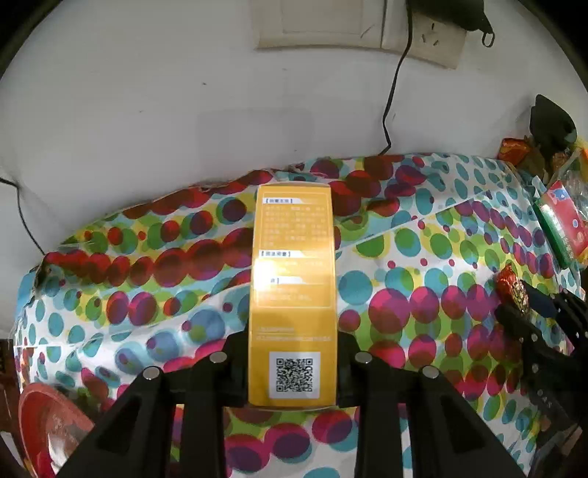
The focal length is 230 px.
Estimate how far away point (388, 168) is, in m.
0.192
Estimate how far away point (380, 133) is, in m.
0.177
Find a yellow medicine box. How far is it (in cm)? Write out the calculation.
Position in the image: (293, 307)
Edge pixels: (250, 295), (335, 295)
Size in the image = 335 - 250 = 85 px
True size ≈ 3.1 cm
Distance from the camera = focal length × true size / size in the image = 230 × 3.1 / 85 = 8.4 cm
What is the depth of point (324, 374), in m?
0.072
